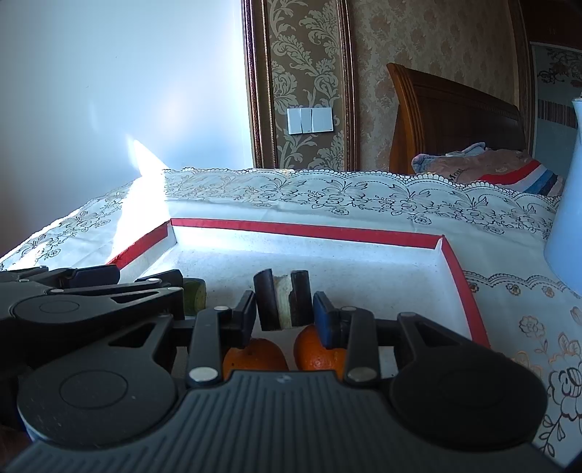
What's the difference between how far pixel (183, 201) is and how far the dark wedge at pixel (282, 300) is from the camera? 13.3 inches
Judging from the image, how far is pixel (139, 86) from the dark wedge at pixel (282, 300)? 34.2 inches
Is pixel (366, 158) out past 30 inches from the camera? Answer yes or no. Yes
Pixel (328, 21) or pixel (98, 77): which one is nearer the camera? Pixel (98, 77)
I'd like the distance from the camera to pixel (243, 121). 32.3 inches
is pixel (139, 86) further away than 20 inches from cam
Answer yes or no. Yes
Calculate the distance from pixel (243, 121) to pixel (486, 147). 56.1 inches
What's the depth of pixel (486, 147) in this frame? 48.7 inches
